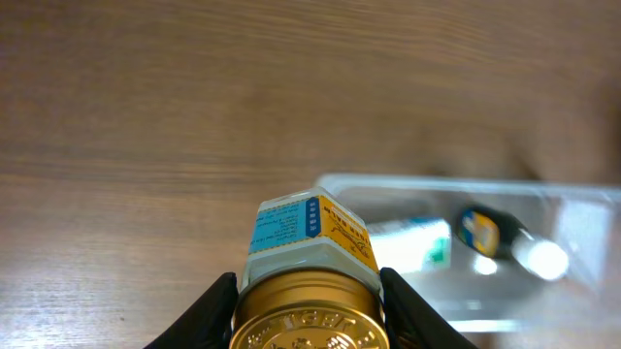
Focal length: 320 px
**If the frame were rotated by two half-turns, where would the gold-lidded jar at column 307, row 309 sit relative to the white cap at column 541, row 257, right or left?**
left

**Would an on-camera flash light the gold-lidded jar more strongly than the white cap at column 541, row 257?**
yes

**Would the gold-lidded jar need a longer hook than the white cap at column 541, row 257 to pull it in to the camera?**
no

**Suppose someone at the camera is told the gold-lidded jar is rightward of the white cap at column 541, row 257. Were they told the truth?**
no

